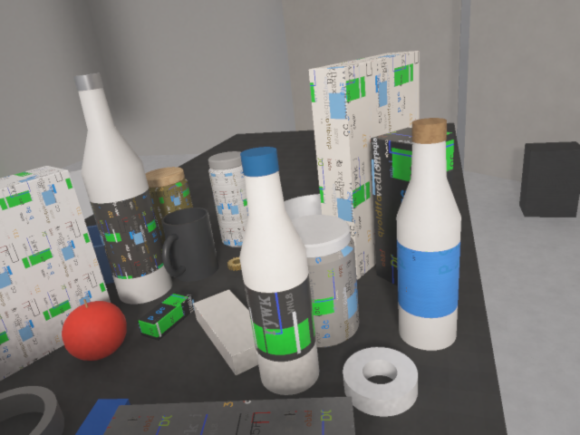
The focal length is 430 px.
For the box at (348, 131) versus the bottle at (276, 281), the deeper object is the box.
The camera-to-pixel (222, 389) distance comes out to 0.43 m.
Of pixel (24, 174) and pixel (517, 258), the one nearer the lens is pixel (24, 174).
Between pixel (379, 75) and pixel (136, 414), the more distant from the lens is pixel (379, 75).
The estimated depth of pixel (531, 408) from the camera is 1.47 m.
